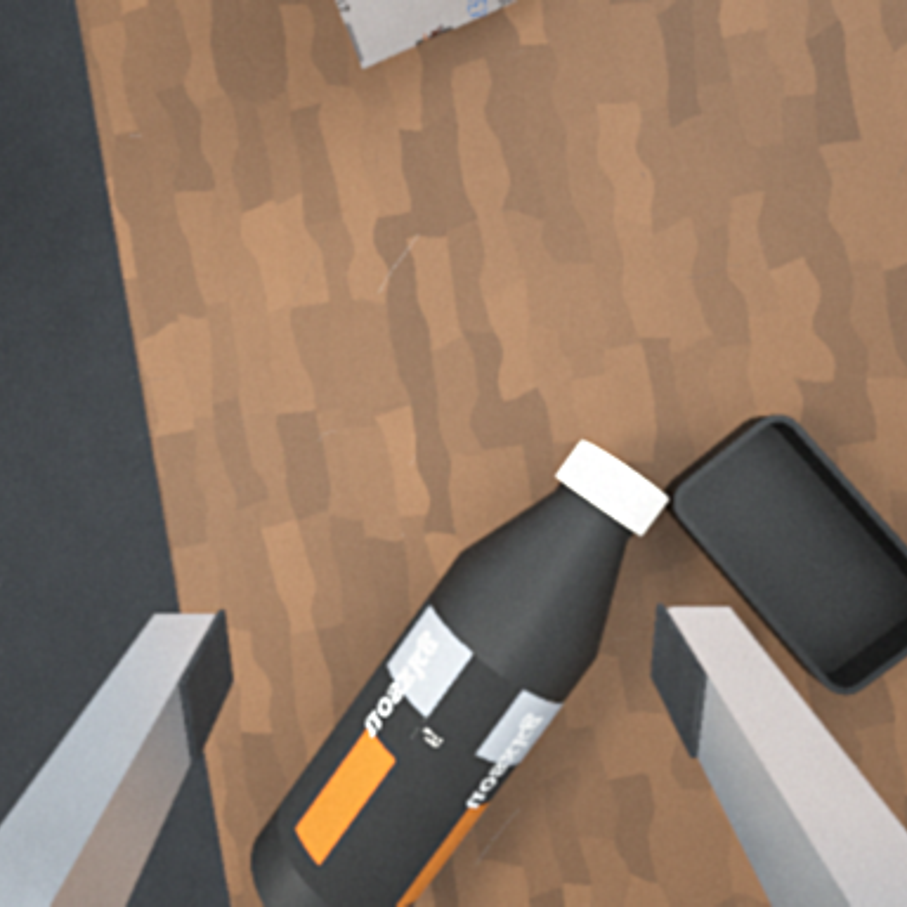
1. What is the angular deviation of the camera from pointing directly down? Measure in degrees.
5 deg.
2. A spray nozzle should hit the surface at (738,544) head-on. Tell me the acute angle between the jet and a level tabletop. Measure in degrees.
90 deg.
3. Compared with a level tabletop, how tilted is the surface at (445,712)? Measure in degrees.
10 deg.
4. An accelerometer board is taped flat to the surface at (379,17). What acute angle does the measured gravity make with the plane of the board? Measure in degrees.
0 deg.
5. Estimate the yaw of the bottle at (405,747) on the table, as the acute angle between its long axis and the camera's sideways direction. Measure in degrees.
55 deg.
